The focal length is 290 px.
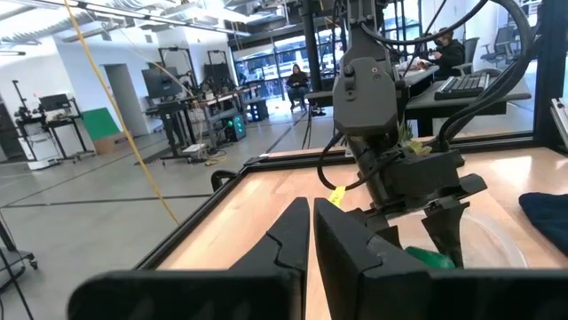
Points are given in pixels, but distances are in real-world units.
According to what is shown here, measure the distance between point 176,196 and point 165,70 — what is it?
7.168ft

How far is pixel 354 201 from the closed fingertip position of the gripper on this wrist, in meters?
0.467

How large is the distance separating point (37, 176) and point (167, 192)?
354.0 cm

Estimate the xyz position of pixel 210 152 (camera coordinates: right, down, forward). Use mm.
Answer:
(-1233, -171, 4695)

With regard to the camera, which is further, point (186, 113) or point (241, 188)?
point (186, 113)

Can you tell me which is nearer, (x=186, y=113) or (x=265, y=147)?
(x=265, y=147)

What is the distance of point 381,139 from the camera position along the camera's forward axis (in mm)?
306

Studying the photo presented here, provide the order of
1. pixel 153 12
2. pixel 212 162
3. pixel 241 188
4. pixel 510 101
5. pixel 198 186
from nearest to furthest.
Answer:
pixel 241 188, pixel 510 101, pixel 198 186, pixel 212 162, pixel 153 12

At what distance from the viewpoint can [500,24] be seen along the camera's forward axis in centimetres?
393.5

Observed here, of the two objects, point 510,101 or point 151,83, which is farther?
point 151,83

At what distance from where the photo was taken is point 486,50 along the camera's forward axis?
407.1 cm

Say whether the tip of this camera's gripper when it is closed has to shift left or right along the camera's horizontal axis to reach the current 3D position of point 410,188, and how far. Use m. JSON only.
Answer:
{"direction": "right", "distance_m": 0.112}

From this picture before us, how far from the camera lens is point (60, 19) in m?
5.152

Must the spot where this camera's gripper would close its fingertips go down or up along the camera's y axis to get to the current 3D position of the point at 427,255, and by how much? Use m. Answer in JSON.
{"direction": "down", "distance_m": 0.075}

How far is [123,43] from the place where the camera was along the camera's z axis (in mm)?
5366

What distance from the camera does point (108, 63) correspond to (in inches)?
211.05

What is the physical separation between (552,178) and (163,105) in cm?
472.6

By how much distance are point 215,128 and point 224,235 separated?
4693 millimetres

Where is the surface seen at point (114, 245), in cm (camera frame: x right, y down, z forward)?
(-146.6, 70.4, 242.5)

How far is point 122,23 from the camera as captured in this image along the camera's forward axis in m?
5.213

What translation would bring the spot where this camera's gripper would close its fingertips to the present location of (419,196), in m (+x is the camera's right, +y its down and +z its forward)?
(0.127, 0.015, 0.185)

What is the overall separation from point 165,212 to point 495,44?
15.948ft

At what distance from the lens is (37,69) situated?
5.251 meters

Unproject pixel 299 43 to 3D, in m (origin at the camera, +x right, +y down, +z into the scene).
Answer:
(0.245, -2.207, 5.287)

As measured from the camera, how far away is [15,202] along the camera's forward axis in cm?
408.3

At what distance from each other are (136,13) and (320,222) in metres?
6.263

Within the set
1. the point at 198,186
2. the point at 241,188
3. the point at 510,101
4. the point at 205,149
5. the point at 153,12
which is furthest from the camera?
the point at 153,12
